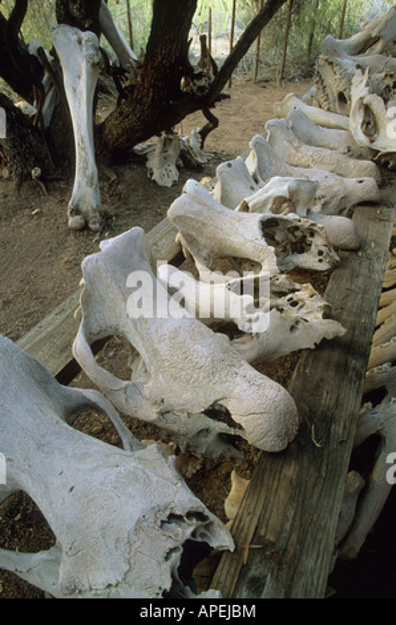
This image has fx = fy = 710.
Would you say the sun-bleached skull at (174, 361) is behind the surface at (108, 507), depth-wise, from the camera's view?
yes

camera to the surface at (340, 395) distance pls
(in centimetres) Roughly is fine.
Looks like 164 centimetres.

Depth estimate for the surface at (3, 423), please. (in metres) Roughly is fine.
Around 1.36 metres.

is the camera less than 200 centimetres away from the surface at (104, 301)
yes

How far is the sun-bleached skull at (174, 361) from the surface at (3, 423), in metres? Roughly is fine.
That's roughly 0.37 metres.

